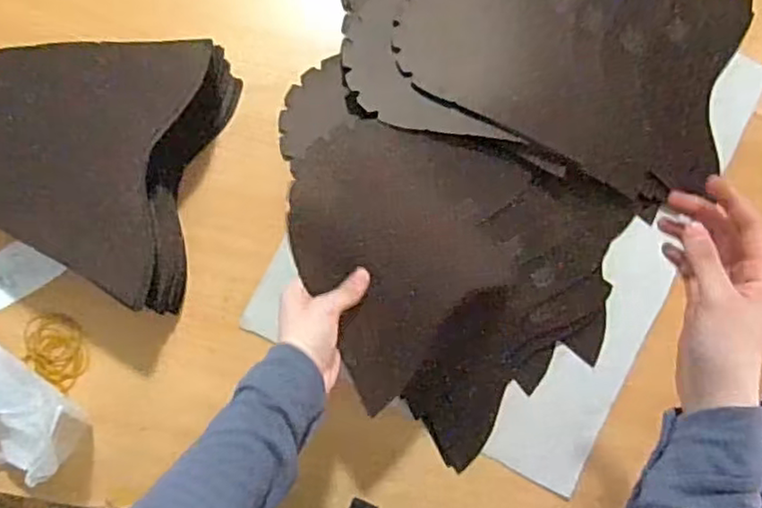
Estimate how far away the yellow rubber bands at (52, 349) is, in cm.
67.5
